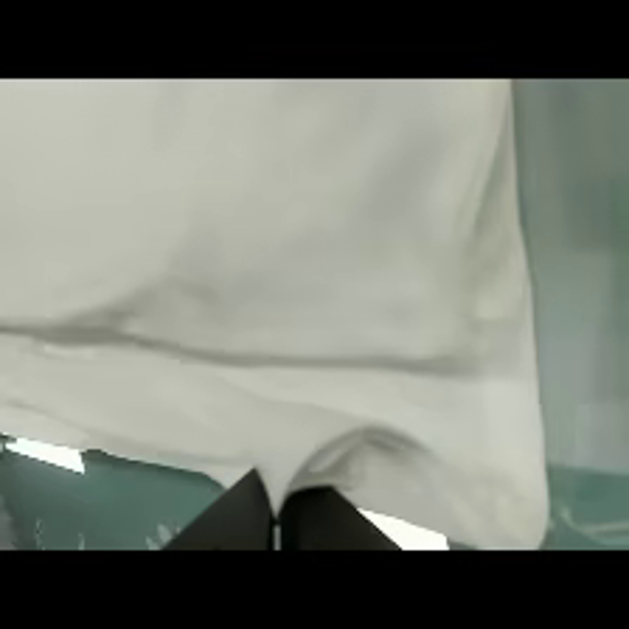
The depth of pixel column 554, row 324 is 7.6 inches.
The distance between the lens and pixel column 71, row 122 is 11.4 inches.
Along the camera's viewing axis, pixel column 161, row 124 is 10.3 inches out.
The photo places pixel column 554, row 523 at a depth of 8.5 inches.
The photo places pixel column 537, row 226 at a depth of 7.3 inches.
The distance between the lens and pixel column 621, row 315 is 7.0 inches.
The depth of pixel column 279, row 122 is 8.9 inches.
